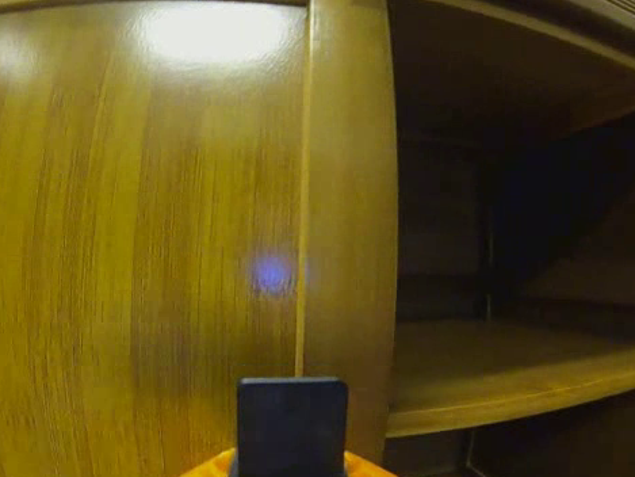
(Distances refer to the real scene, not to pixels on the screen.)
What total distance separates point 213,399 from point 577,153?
1.323 ft

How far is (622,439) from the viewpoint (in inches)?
10.79

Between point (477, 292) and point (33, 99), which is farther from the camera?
point (477, 292)

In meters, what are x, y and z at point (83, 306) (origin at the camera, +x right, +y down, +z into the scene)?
(-0.074, 0.024, 0.121)

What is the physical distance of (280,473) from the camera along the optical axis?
104 mm

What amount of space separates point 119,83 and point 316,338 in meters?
0.116

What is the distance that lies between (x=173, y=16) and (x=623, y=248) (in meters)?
0.374

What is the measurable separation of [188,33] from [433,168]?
0.432 m

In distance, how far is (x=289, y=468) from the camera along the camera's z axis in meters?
0.105

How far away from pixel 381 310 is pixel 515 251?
40.1 cm

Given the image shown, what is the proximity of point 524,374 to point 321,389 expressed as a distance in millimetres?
164

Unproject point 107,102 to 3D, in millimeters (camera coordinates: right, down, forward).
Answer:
(-69, -52, 125)

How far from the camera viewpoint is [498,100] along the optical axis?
305mm

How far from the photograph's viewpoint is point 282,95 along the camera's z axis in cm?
13.9

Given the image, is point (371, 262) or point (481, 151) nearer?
point (371, 262)

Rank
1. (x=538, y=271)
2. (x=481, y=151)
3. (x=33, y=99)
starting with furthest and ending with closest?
(x=481, y=151)
(x=538, y=271)
(x=33, y=99)

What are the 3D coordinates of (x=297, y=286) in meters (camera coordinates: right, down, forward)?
(-0.006, 0.018, 0.138)

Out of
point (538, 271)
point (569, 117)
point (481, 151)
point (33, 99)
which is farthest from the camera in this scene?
point (481, 151)

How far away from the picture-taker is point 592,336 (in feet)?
1.034

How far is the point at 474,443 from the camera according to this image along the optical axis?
525 mm

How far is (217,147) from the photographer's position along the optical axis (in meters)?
0.133

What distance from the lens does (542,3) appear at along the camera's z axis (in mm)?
172

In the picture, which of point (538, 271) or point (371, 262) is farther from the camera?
point (538, 271)
